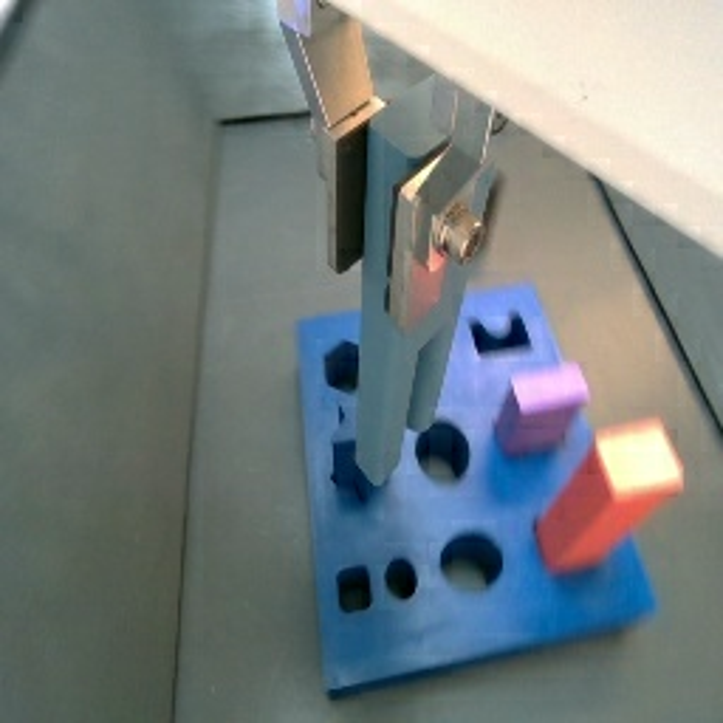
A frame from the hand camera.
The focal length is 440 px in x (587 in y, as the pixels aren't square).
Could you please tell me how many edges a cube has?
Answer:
12 edges
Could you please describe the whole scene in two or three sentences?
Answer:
A gripper with two grey fingers and metal brackets reaches down over a blue board with holes of various shapes. An orange-red block and a purple block stand on the right side of the board. The board rests on a plain grey surface with grey walls around it.
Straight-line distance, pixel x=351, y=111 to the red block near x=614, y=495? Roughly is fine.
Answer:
20 centimeters.
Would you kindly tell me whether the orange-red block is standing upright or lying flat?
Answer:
Standing upright
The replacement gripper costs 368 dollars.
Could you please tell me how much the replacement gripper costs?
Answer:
368 dollars
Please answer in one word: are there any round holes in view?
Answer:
Yes
